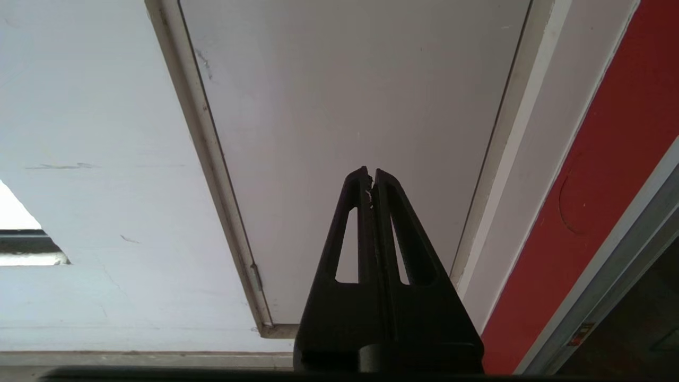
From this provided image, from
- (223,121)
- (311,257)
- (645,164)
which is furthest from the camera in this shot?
(311,257)

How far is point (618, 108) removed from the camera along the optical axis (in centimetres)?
47.9

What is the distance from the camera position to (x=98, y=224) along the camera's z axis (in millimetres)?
746

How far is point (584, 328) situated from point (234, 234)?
72.5cm

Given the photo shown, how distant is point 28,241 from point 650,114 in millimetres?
1271

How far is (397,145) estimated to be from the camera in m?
0.64

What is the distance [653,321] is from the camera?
62.2 cm

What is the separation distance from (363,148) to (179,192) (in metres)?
0.37

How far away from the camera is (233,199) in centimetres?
72.9

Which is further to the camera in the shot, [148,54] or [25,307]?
[25,307]

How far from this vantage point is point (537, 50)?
1.706 feet

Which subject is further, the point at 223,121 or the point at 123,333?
the point at 123,333

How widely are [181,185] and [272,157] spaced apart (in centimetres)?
18.7

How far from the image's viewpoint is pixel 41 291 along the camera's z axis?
3.037 feet

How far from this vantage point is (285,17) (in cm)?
50.1

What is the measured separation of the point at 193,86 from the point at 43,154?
322 millimetres

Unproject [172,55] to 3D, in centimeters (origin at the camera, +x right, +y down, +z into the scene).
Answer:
(-25.3, -21.0, 52.5)

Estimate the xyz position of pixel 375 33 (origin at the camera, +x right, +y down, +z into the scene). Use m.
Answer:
(0.055, -0.238, 0.513)

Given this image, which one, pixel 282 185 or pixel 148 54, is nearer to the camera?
pixel 148 54

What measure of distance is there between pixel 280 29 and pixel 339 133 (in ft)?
0.64

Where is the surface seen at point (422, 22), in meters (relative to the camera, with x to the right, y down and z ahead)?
(0.122, -0.250, 0.502)

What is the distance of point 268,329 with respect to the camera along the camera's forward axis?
3.460 feet

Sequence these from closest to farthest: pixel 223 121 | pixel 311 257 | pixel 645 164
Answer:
pixel 645 164
pixel 223 121
pixel 311 257
